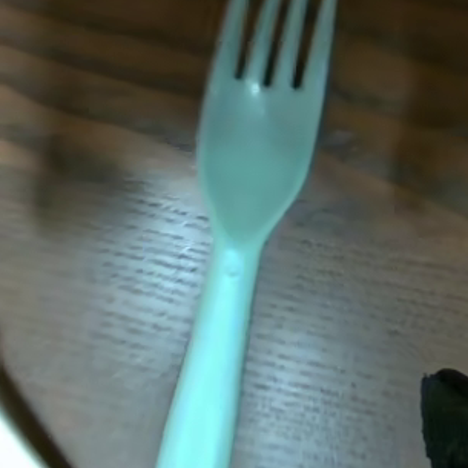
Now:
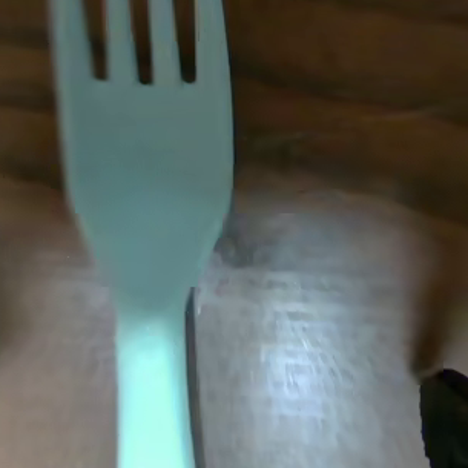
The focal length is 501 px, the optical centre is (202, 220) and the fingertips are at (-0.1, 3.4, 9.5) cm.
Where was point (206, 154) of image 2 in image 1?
[294, 140]
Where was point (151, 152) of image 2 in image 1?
[259, 133]
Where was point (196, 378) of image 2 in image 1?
[253, 309]
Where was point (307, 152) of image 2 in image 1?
[362, 149]
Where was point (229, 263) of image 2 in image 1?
[292, 223]
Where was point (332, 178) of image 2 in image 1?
[375, 170]
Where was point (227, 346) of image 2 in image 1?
[276, 292]
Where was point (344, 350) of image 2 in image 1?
[365, 307]
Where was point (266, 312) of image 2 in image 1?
[311, 267]
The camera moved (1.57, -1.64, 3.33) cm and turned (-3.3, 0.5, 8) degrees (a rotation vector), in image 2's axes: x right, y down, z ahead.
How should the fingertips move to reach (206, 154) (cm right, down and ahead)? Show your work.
Same point in image 1: (294, 140)
Lens distortion: small
With the camera's turn undone = (294, 140) rotated by (3.3, -0.5, -8) degrees = (276, 98)
Parallax in x = 276 - 206 = 70 px
Pixels from centre = 276 - 202 = 74 px
Depth = (focal length * move right - pixels from centre * move ahead) / parallax = (501 * 1.57 - 74 * 3.33) / 70 = (786.57 - 246.42) / 70 = 540.15 / 70 = 7.7 cm
Right of the camera = (x - centre x) * depth / focal length = (206 - 202) * 7.7 / 501 = 0.1 cm
Down from the camera = (y - centre y) * depth / focal length = (154 - 220) * 7.7 / 501 = -1.0 cm
From the fingertips = (right, down, depth) - fingertips = (0.1, -1.0, 7.7) - (-0.1, 3.4, 9.5) = (0.2, -4.4, -1.8) cm
Would the fingertips close on that exact spot? no
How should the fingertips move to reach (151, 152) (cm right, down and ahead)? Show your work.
Same point in image 1: (259, 133)
Lens distortion: small
With the camera's turn undone = (259, 133) rotated by (3.3, -0.5, -8) degrees = (240, 96)
Parallax in x = 240 - 151 = 89 px
Pixels from centre = 240 - 202 = 38 px
Depth = (focal length * move right - pixels from centre * move ahead) / parallax = (501 * 1.57 - 38 * 3.33) / 89 = (786.57 - 126.54) / 89 = 660.03 / 89 = 7.4 cm
Right of the camera = (x - centre x) * depth / focal length = (151 - 202) * 7.4 / 501 = -0.8 cm
Down from the camera = (y - centre y) * depth / focal length = (152 - 220) * 7.4 / 501 = -1.0 cm
From the fingertips = (right, down, depth) - fingertips = (-0.8, -1.0, 7.4) - (-0.1, 3.4, 9.5) = (-0.7, -4.4, -2.1) cm
Would the fingertips close on that exact spot? no
